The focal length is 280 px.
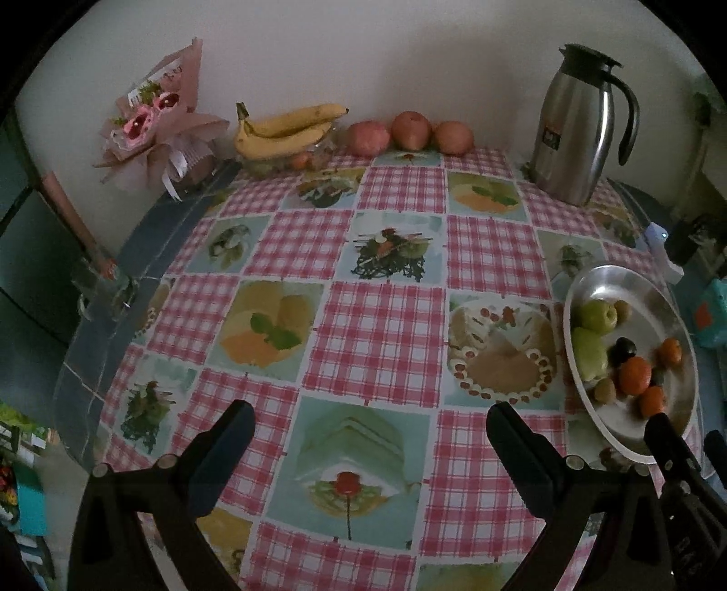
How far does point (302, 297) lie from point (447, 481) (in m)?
0.229

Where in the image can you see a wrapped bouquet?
(155, 123)

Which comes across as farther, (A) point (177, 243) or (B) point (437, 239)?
(A) point (177, 243)

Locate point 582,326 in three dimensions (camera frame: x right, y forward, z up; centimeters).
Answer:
(21.4, 22.0, -0.6)

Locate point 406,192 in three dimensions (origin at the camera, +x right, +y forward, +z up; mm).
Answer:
(55, 370, 184)

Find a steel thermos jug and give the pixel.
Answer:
(577, 123)

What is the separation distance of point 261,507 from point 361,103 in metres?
0.622

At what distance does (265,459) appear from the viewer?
20.7cm

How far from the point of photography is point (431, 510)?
0.172 meters

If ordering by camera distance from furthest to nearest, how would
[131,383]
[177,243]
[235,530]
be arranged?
[177,243]
[131,383]
[235,530]

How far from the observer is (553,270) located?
0.278 meters

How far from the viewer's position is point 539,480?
6.1 cm

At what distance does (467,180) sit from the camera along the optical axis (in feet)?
1.230

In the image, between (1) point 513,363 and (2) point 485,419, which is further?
(1) point 513,363

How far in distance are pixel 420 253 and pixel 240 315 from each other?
0.716ft

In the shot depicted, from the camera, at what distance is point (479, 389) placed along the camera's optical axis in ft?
0.739

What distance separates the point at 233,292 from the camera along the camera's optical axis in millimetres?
314

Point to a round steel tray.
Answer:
(636, 282)

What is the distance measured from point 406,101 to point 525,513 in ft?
2.021

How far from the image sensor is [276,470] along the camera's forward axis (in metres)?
0.201
